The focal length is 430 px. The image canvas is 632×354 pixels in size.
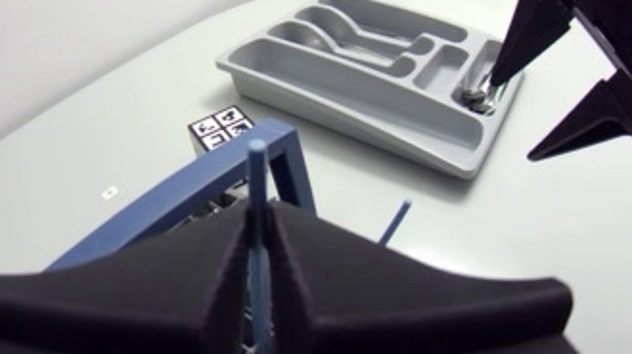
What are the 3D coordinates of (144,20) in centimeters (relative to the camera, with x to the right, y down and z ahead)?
(-31.0, -28.1, 70.6)

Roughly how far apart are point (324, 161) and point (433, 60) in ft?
0.696

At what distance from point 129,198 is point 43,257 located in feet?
0.399

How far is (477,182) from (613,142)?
21.4cm

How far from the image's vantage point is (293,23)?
2.049 feet

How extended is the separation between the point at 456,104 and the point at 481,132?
7.2 cm

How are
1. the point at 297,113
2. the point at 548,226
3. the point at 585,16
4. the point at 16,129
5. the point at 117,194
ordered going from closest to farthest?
1. the point at 585,16
2. the point at 548,226
3. the point at 117,194
4. the point at 297,113
5. the point at 16,129

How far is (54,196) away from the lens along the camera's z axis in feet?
1.515

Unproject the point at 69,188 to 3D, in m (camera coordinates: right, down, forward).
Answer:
(-0.297, 0.023, 0.470)

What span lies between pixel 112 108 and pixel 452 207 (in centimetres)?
49.0

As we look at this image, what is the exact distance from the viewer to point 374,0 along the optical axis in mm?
663

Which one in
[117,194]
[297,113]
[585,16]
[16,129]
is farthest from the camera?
[16,129]

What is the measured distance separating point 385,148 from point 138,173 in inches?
11.37

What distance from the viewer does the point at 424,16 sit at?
2.060 feet

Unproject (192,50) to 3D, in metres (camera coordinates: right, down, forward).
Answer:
(-0.211, -0.214, 0.698)

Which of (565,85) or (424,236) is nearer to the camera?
(424,236)

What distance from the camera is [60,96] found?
63.1 centimetres

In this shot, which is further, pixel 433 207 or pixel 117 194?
pixel 117 194

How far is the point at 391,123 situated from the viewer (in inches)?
20.57

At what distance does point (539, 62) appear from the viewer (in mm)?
603

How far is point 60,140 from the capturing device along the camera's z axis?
542mm

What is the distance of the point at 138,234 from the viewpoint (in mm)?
144

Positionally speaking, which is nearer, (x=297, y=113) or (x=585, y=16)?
(x=585, y=16)
